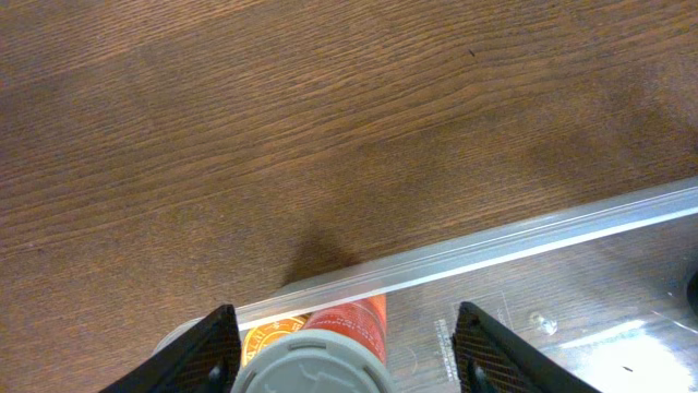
The camera sees point column 363, row 171 at a depth of 210 millimetres.
Along the camera's viewing axis, point column 147, row 20 is 226 millimetres out.
Point column 202, row 114 appears at a camera distance of 220 millimetres.
The camera sees point column 529, row 340 at a depth of 198 millimetres.
Looking through the camera, point column 550, row 199 is about 201 millimetres away.
Point column 218, row 84 is at a depth of 220 millimetres.
From where the picture was taken, point column 531, row 239 is about 127 millimetres away.
